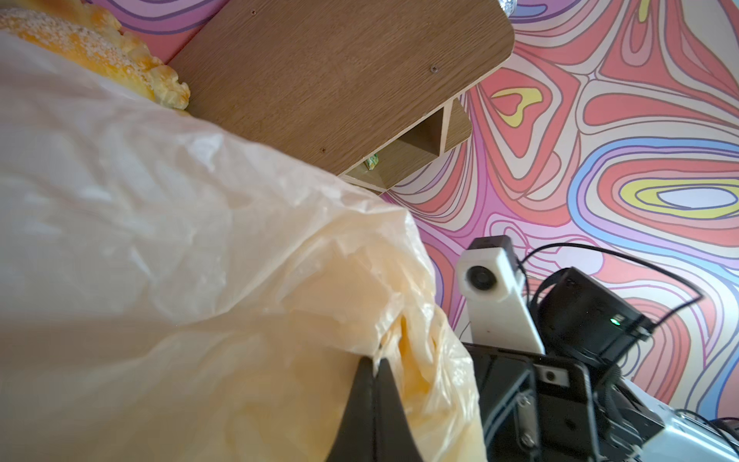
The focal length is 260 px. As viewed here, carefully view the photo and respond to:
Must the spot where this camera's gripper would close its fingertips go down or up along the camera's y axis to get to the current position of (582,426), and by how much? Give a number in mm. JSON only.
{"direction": "down", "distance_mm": 66}

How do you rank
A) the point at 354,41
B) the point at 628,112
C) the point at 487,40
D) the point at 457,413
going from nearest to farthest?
the point at 457,413
the point at 487,40
the point at 354,41
the point at 628,112

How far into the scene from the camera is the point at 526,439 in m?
0.165

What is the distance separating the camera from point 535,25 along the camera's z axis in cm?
60.0

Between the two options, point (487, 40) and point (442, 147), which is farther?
point (442, 147)

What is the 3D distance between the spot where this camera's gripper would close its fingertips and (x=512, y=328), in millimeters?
149

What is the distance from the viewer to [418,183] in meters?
0.678

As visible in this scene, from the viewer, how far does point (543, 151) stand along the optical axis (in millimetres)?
600

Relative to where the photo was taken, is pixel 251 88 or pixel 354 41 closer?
pixel 354 41

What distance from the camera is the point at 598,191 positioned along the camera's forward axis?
57.6cm

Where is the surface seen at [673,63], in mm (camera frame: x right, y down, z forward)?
(628, -319, 535)

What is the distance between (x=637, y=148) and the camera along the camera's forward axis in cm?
55.4

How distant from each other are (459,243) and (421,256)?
0.577 metres

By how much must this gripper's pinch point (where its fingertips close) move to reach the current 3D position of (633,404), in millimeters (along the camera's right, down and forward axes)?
(251, 107, 152)

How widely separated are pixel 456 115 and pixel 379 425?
0.614m

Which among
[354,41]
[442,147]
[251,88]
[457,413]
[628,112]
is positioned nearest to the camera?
[457,413]

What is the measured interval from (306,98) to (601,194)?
65.0 centimetres

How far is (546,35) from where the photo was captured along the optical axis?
594mm

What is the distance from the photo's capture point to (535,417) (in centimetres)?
16.5

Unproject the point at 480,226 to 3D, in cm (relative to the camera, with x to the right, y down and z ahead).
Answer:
(26.9, -0.2, 64.2)

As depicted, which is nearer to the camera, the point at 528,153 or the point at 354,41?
the point at 354,41

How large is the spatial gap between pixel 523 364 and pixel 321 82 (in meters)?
0.336

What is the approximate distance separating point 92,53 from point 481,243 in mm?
324

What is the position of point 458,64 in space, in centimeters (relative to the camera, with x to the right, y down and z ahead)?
(9.5, -16.6, 28.2)

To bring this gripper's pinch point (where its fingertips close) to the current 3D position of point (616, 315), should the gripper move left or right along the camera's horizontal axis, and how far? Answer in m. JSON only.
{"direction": "right", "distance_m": 0.205}

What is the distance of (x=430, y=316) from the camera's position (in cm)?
10.3

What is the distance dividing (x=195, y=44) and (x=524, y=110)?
65.6 centimetres
